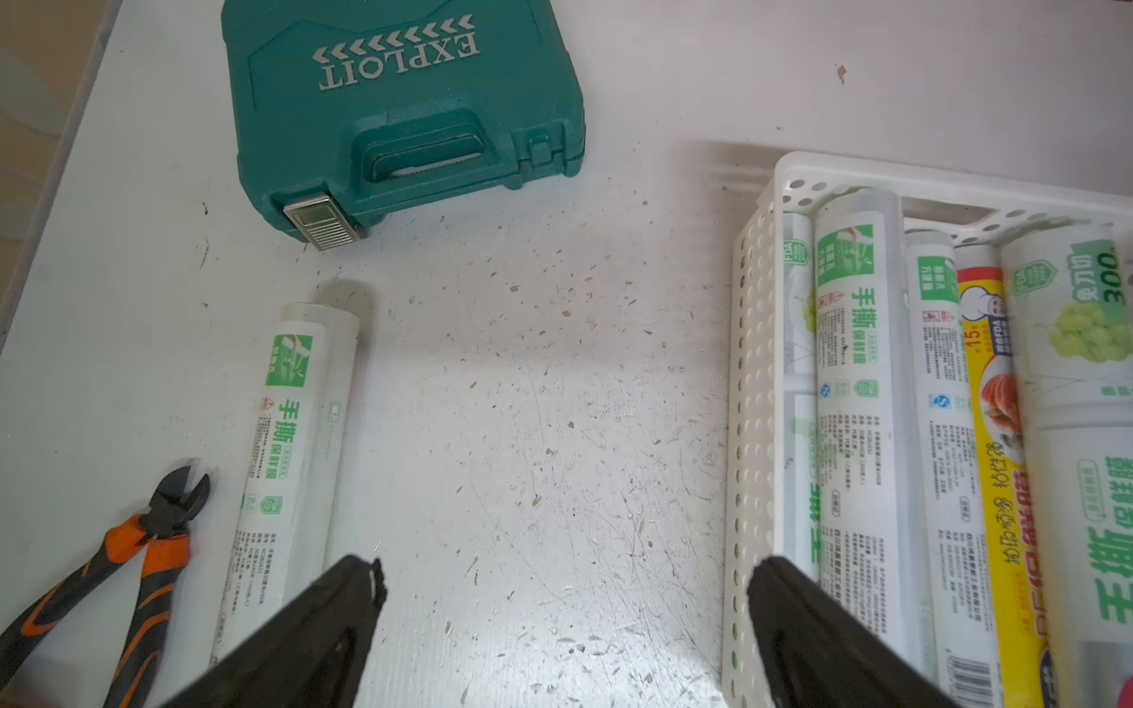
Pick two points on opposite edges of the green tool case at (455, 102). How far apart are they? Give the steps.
Actual size: about 23.9 cm
Edge pixels: (236, 128), (579, 88)
Apparent size = sqrt((579 - 236)^2 + (128 - 88)^2) = 345 px
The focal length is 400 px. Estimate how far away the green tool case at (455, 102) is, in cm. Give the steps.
Distance = focal length * actual size / apparent size = 400 * 23.9 / 345 = 27.7 cm
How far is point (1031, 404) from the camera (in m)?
0.25
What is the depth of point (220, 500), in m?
0.27
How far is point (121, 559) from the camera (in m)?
0.25
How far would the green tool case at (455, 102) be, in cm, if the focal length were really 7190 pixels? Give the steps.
Distance = focal length * actual size / apparent size = 7190 * 23.9 / 345 = 498.1 cm
